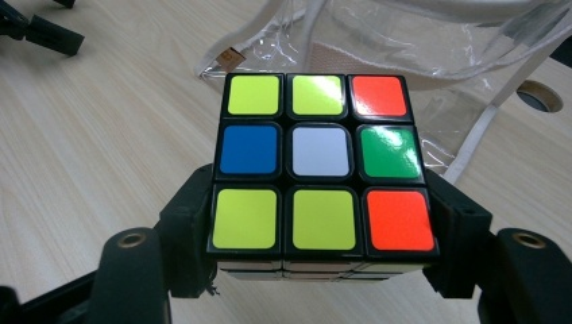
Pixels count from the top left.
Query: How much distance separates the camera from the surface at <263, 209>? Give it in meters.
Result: 0.068
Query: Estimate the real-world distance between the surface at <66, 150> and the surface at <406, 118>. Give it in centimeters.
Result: 26.4
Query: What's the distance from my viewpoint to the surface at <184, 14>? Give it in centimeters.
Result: 34.8
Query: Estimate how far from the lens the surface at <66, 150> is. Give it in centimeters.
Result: 23.8
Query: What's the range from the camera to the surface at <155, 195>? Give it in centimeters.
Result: 22.4
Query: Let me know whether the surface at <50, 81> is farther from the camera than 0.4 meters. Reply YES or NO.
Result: NO.
